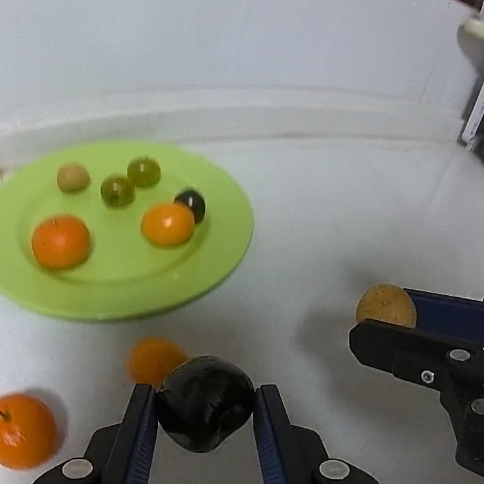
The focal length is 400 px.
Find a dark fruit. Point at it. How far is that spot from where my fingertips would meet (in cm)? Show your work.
Where the fingertips would meet: at (204, 398), depth ≈ 13.1 cm
Dark fruit: at (205, 412), depth ≈ 10.7 cm
Ahead = object depth - fingertip depth = 10.7 - 13.1 = -2.4 cm
Right of the fingertips ≈ 0.0 cm
Down from the fingertips ≈ -0.2 cm
Total distance = √(ahead² + right² + down²) = √((-2.4)² + 0.0² + (-0.2)²) = 2.4 cm
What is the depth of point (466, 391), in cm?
9.5
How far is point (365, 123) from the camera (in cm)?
47.6
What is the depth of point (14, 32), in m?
0.27
